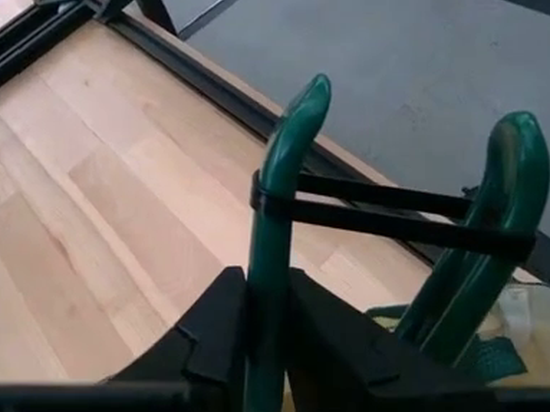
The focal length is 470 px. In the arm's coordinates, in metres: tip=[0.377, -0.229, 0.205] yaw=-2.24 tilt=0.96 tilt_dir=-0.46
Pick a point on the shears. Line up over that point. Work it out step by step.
Shears: at (266, 292)
Where the gripper would land: (267, 289)
Gap right in the picture ≈ 0.002 m
Gap up in the picture ≈ -0.006 m
Picture right, in the arm's axes = (cos(yaw), sin(yaw)) = (cos(-2.24), sin(-2.24)) = (-0.620, -0.784)
Picture up, in the arm's axes = (-sin(yaw), cos(yaw)) = (0.784, -0.620)
Move = gap right × picture right + gap up × picture up = 0.002 × (-0.620, -0.784) + (-0.006) × (0.784, -0.620) = (-0.006, 0.002) m
Target = tip + move = (0.377, -0.229) + (-0.006, 0.002) = (0.371, -0.227) m
Distance to move = √((-0.006)² + 0.002²) = 0.006 m
Already lined up (within 0.02 m)? 0.006 < 0.02, so yes
